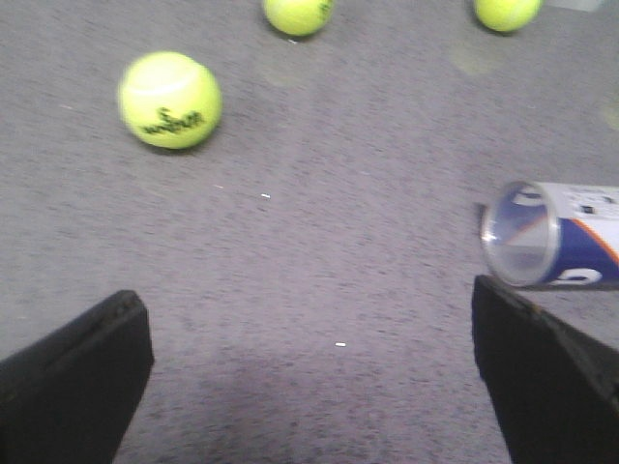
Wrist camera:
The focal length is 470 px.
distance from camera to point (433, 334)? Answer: 320 millimeters
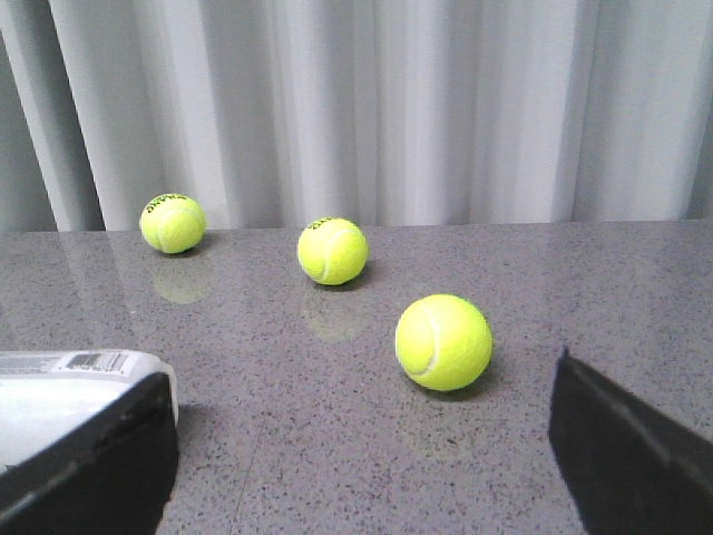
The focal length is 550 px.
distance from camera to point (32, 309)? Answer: 532 millimeters
